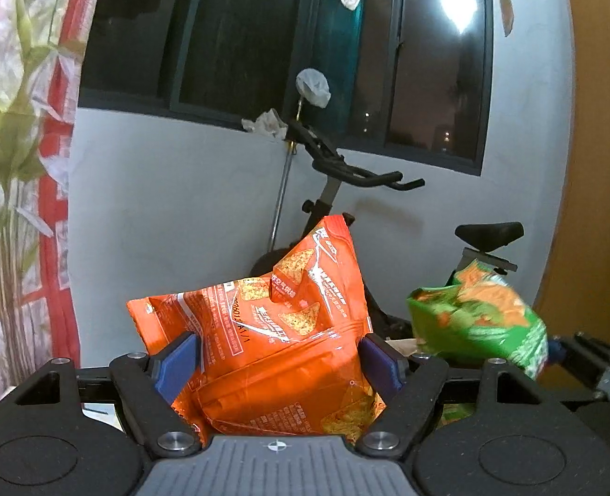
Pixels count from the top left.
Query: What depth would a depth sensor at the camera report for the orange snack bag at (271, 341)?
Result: 13.0 cm
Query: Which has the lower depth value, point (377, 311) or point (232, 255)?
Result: point (377, 311)
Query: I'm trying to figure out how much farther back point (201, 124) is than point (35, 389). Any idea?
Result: 112.3 cm
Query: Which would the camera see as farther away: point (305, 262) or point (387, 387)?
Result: point (305, 262)
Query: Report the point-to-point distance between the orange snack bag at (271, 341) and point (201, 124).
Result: 122.4 cm
